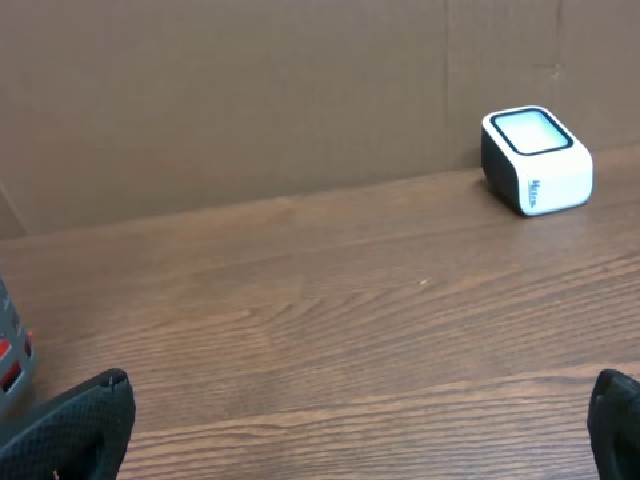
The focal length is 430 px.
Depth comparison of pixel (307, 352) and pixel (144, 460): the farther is pixel (307, 352).
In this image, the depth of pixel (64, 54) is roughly 57.7 cm.
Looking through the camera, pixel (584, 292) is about 34.9 cm away.
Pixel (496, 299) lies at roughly 36.3 cm from the camera.
